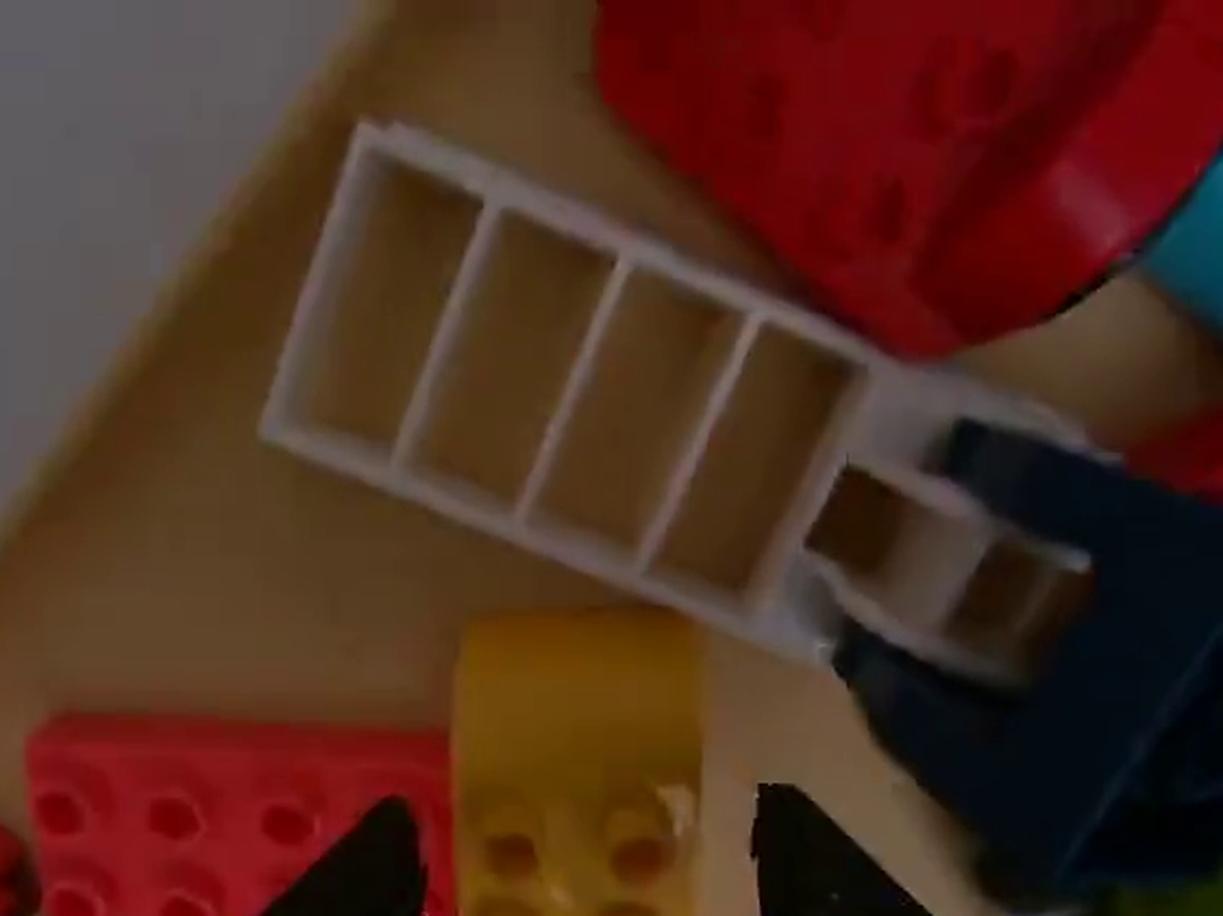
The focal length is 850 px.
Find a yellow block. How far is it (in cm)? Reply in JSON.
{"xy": [575, 719], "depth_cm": 10.7}
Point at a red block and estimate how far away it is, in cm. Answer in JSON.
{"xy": [173, 825], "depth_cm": 12.2}
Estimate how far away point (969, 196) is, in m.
0.084
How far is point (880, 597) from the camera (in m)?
0.093
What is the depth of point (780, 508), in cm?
11.2
